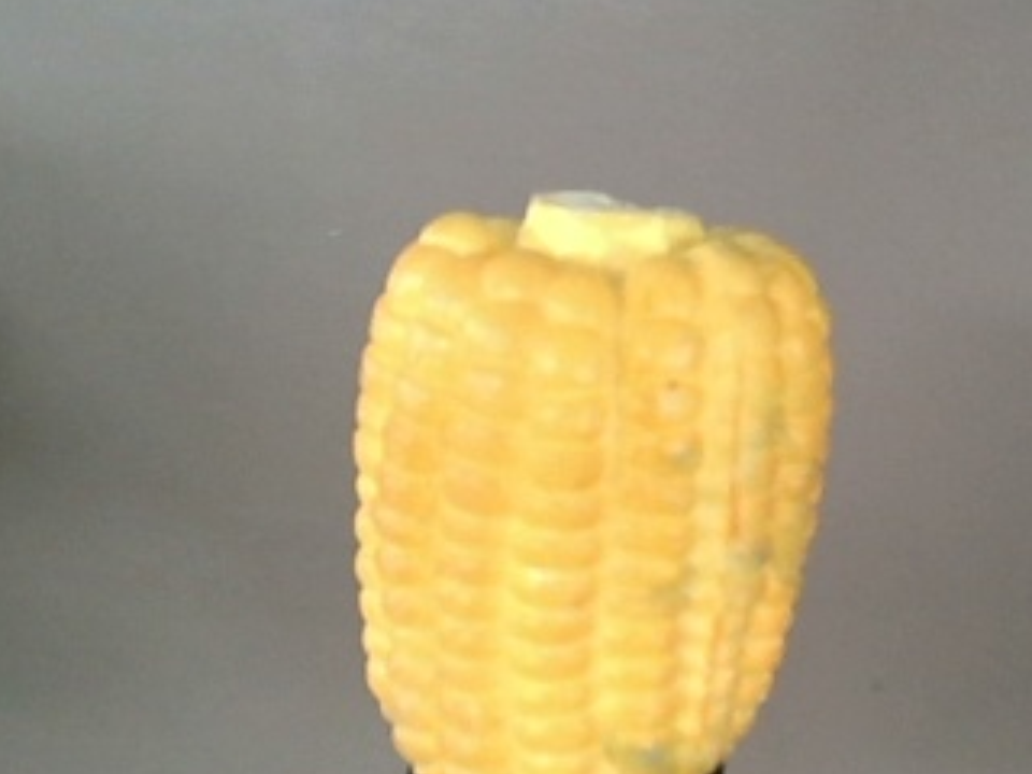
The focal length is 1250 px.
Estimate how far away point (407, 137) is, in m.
0.474
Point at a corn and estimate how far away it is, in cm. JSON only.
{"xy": [598, 378], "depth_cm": 11.2}
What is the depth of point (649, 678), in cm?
12.0
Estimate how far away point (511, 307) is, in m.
0.114
